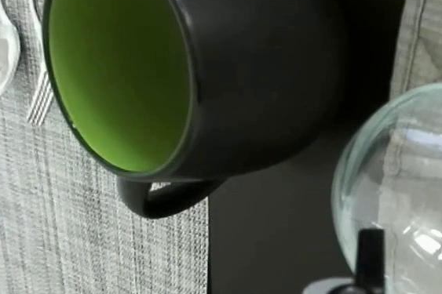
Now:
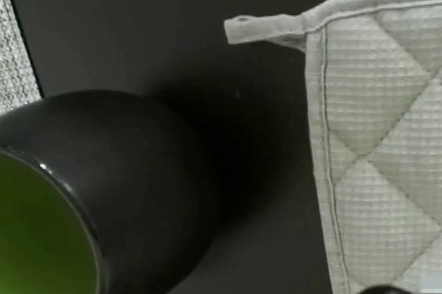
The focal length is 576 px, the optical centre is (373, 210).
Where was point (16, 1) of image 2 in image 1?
out of view
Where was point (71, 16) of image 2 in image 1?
out of view
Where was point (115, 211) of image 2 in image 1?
[227, 58]
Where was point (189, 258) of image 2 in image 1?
[290, 141]
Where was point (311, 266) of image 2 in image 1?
hidden
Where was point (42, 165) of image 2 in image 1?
out of view
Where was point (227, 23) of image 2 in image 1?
out of view
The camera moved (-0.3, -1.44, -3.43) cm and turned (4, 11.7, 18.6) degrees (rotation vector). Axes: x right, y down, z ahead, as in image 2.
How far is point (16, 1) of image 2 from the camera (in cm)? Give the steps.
In image 1: out of view, so can't triangulate
Depth ≈ 30.6 cm
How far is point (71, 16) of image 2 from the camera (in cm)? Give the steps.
In image 1: out of view, so can't triangulate
Depth ≈ 30.1 cm
